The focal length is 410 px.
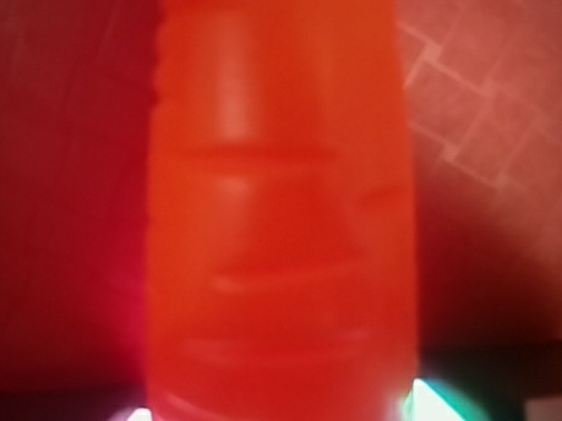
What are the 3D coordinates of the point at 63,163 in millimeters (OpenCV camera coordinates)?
(-32, -7, 58)

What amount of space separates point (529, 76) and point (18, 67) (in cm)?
7.3

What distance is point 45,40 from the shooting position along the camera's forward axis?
54 mm

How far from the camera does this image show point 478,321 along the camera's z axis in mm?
69

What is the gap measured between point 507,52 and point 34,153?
0.229 feet

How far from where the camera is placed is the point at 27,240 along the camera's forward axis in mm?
61

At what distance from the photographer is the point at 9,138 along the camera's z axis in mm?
57

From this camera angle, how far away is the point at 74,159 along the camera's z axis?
0.06 metres

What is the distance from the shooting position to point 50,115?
56 mm

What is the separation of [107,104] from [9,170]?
1.8cm

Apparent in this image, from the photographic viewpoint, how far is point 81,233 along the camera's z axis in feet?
0.20

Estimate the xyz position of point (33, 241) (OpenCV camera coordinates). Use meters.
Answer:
(-0.038, 0.005, 0.061)

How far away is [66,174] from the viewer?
0.193ft

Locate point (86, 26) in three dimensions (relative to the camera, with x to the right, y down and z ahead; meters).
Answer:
(-0.026, -0.025, 0.054)

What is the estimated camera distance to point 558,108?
0.199ft

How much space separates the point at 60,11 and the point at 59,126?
15 millimetres
